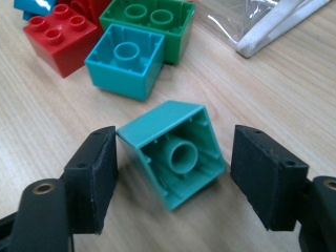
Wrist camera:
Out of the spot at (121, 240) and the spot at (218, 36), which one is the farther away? Depth comparison of the spot at (121, 240) and the spot at (218, 36): the farther is the spot at (218, 36).
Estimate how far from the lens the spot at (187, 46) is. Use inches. Measured from the camera, the spot at (187, 46) is 6.0 in away.
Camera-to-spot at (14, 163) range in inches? The distance from the camera to the spot at (14, 163) is 4.2 in.
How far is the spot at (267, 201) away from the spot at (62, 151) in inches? From the spot at (267, 201) to the spot at (62, 151) it is 3.6 in.
